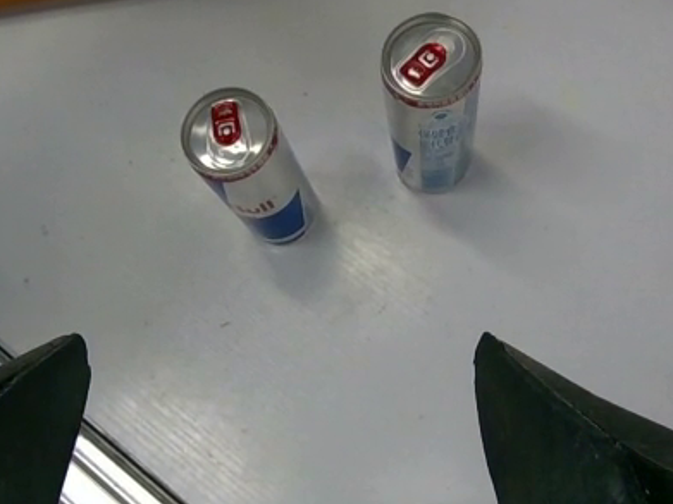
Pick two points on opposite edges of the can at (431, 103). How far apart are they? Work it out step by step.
Real span ≈ 4.9 cm
Opposite edges: (386, 103), (477, 103)
Span in pixels = 477 - 386 = 91 px
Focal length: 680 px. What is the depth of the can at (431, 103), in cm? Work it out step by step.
Distance from the camera = focal length × real span / span in pixels = 680 × 4.9 / 91 = 36.6 cm
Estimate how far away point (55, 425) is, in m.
0.13
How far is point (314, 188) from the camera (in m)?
0.48
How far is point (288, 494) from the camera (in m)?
0.43
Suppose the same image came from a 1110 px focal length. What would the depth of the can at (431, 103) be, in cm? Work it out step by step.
Distance from the camera = focal length × real span / span in pixels = 1110 × 4.9 / 91 = 59.8 cm
